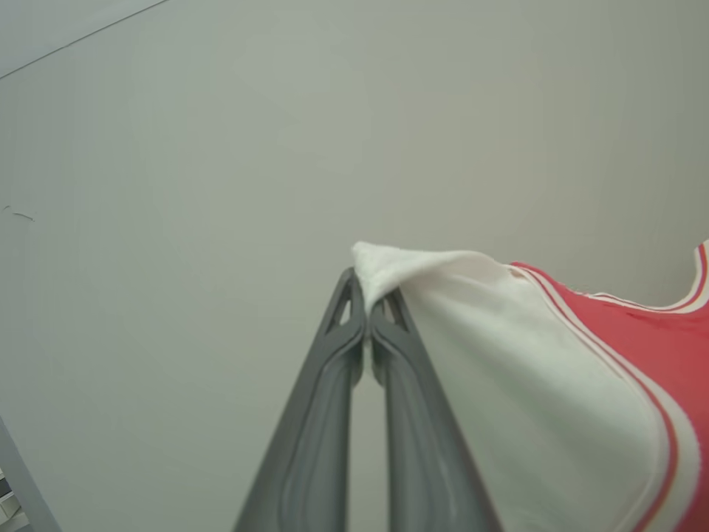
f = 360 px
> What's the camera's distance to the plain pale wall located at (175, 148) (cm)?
37.1
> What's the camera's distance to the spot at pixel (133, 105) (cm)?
36.9
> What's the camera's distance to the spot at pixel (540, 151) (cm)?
38.4
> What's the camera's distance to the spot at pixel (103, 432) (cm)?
37.5
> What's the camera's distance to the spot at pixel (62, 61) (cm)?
36.4
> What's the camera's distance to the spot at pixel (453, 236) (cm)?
38.3
